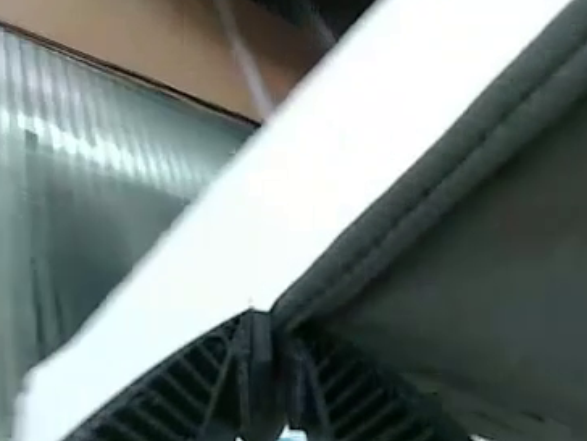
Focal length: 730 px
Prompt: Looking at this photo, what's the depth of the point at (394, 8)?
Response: approx. 45.9cm

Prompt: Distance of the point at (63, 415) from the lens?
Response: approx. 60.3cm

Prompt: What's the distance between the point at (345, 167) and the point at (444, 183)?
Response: approx. 33.7cm

